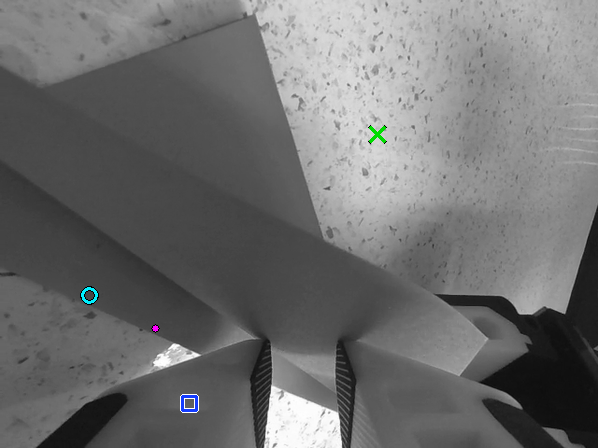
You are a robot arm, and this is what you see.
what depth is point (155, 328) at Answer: around 0.088m
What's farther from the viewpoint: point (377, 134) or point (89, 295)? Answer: point (377, 134)
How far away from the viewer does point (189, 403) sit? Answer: around 0.063m
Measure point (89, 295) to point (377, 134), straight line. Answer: around 0.104m
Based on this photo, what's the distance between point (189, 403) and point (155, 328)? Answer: around 0.031m
